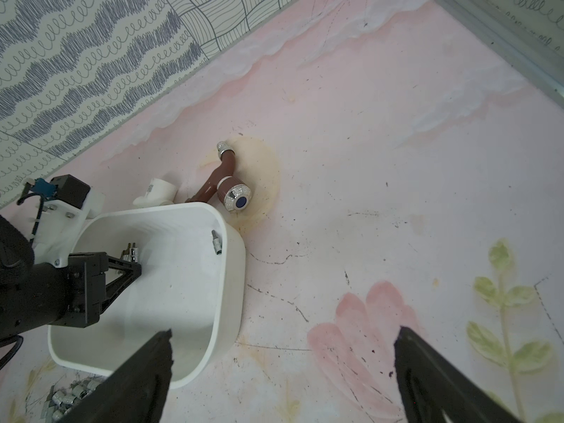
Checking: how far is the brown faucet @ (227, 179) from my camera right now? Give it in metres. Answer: 0.299 m.
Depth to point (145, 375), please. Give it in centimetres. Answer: 7.9 cm.
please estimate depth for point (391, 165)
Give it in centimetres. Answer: 26.6 cm.
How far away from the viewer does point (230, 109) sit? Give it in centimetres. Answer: 38.6 cm.
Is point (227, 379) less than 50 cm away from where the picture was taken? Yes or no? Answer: Yes.
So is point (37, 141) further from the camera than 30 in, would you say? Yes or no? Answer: No.
